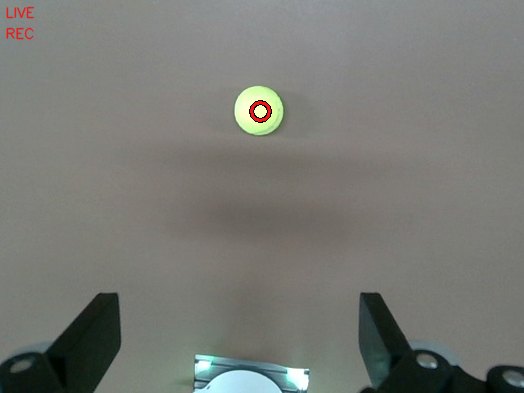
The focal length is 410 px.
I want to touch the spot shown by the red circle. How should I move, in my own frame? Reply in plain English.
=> 0.2 centimeters to the right, 7.5 centimeters up and 36.9 centimeters forward in the hand's frame.
